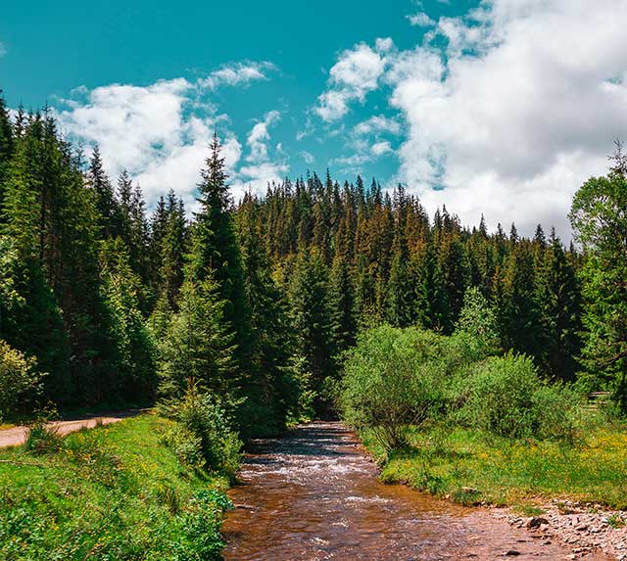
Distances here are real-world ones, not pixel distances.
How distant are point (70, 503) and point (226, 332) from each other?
2204cm

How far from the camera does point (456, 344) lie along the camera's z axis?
40.5 m

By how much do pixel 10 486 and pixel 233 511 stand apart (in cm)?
950

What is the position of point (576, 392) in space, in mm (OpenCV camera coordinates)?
(15572, 6612, 28312)

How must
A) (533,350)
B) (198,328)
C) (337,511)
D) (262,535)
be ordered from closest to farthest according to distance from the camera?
(262,535) < (337,511) < (198,328) < (533,350)

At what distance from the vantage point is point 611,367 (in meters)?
37.3

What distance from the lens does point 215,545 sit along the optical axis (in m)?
12.1

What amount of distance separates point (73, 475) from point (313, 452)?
835 inches

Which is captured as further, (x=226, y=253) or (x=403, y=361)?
(x=226, y=253)

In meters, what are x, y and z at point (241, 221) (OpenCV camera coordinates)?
(-7.28, -5.95, 48.38)

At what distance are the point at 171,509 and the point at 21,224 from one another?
30981 millimetres

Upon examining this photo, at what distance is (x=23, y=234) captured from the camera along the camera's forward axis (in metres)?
35.3

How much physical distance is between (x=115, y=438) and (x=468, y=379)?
19.7 meters

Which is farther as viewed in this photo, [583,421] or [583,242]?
[583,242]

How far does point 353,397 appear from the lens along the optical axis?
90.9ft

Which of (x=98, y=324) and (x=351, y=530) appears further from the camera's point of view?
(x=98, y=324)

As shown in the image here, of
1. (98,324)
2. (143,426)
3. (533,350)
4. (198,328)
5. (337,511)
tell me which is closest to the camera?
(337,511)

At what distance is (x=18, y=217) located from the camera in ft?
122

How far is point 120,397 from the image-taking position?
43438 millimetres

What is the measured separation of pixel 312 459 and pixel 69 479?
19015 millimetres

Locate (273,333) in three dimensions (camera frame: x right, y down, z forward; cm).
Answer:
(-349, 466, 4212)

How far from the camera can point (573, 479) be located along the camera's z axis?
62.4 feet

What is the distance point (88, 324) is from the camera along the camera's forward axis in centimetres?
4097
